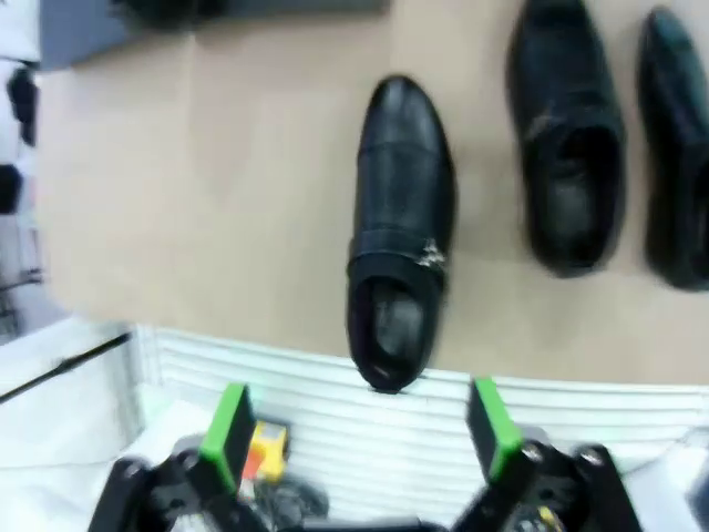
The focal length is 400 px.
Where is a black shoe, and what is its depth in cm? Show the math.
Position in the image: (404, 207)
Opposite edges: (354, 230), (449, 239)
Span in the image = sqrt((449 - 354)^2 + (239 - 230)^2) = 95 px
Physical span: about 7.9 cm
Depth = focal length * physical span / span in the image = 400 * 7.9 / 95 = 33.3 cm
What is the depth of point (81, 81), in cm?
41.8
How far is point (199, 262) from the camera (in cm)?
43.6
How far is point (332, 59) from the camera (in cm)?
35.1
